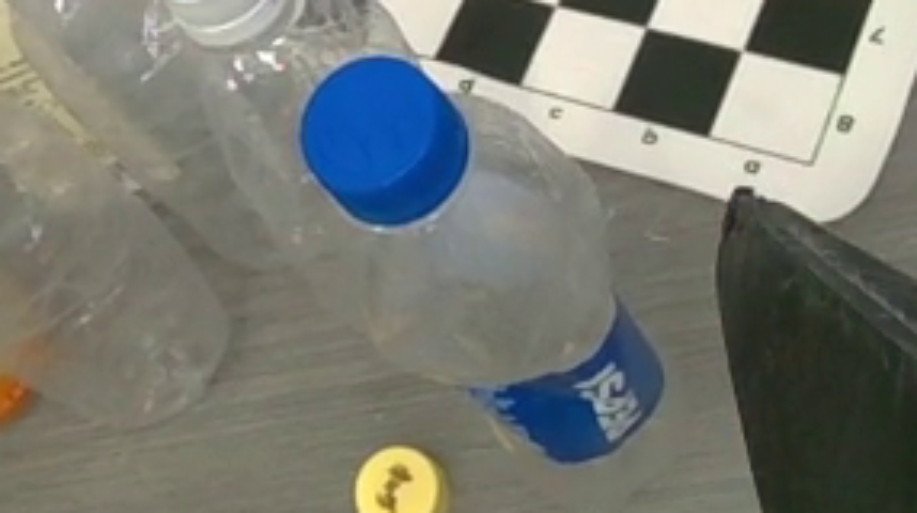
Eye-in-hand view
Is the width of the blue cap at (383, 123) greater than 0.5 in?
a) Yes b) No
a)
On screen, is the blue cap at (383, 123) positioned down or up compared with the yellow cap at (402, 479)?
a) up b) down
a)
With respect to the blue cap at (383, 123), where is the yellow cap at (402, 479) in depth from the camera: farther or closer?
a) farther b) closer
a)
